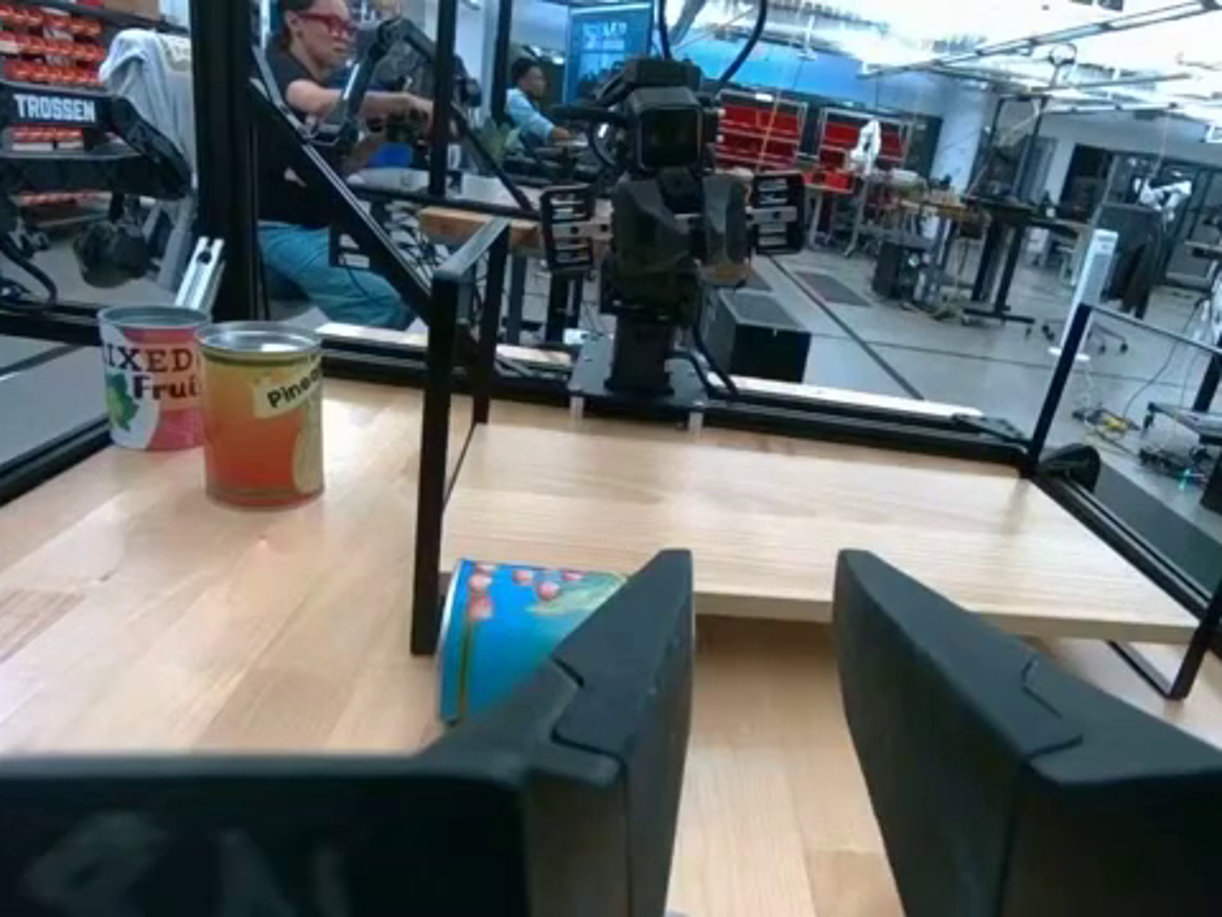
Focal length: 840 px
1. Measure the can located at (263, 355) for me, longest side.
[1] 10.8cm
[2] 22.1cm
[3] 45.1cm
[4] 92.0cm
[1] 10.8cm
2. Estimate depth: the can located at (263, 355).
[1] 4.7cm
[2] 21.5cm
[3] 45.9cm
[4] 10.1cm
[3] 45.9cm
